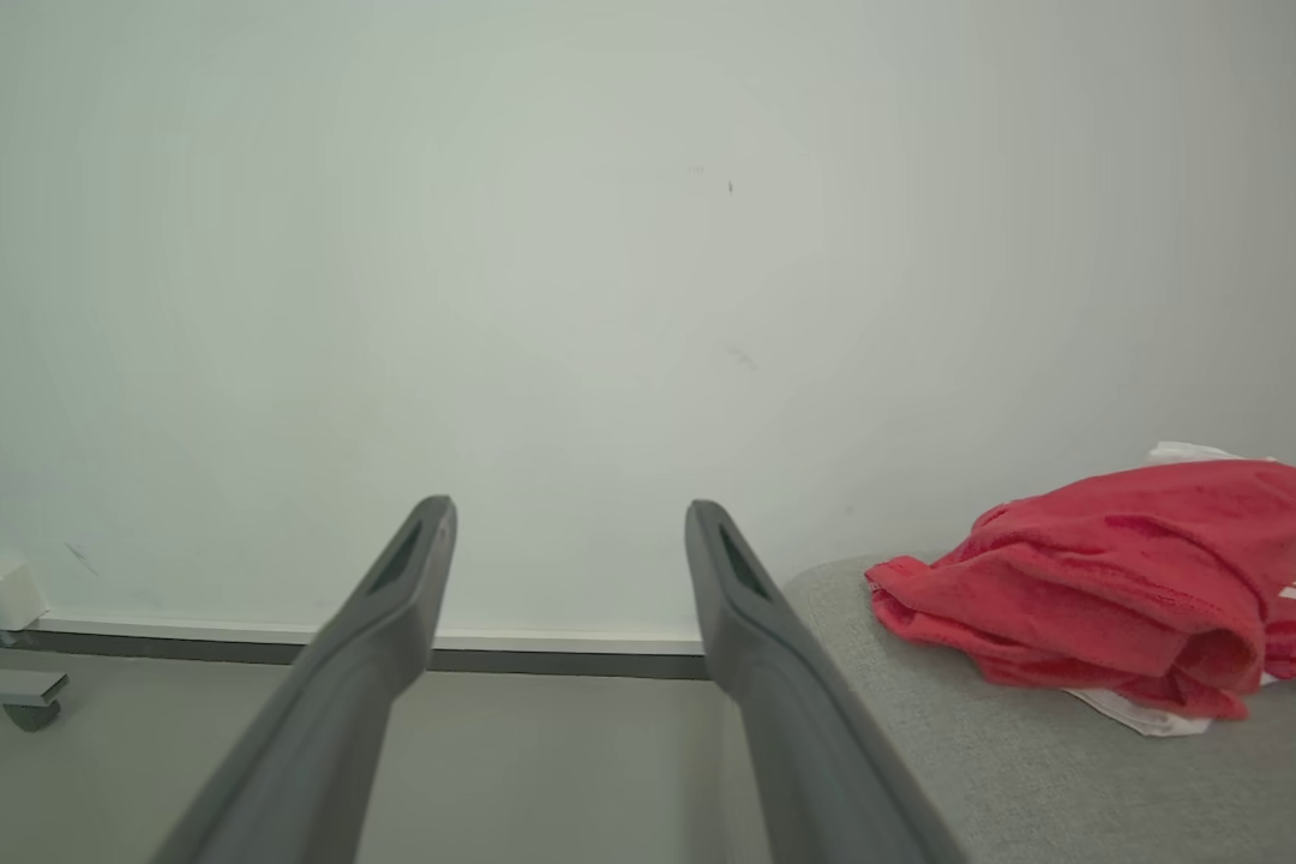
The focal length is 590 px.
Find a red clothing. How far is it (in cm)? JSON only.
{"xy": [1110, 583], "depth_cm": 23.0}
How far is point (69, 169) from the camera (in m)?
0.591
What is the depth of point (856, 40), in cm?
48.2
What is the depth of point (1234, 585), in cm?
21.6
